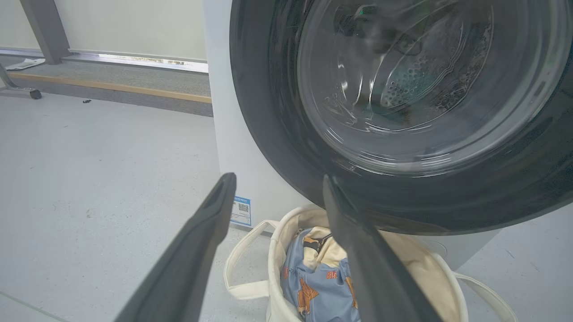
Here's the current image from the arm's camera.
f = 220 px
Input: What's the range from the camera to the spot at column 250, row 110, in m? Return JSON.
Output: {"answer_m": 0.36}
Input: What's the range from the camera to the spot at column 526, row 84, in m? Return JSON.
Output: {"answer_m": 0.29}
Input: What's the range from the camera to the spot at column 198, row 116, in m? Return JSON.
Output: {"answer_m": 1.24}
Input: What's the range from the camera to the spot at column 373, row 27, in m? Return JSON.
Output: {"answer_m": 0.31}
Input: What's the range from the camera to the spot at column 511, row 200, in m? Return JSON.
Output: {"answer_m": 0.31}
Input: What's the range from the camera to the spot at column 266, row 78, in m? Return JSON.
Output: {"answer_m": 0.34}
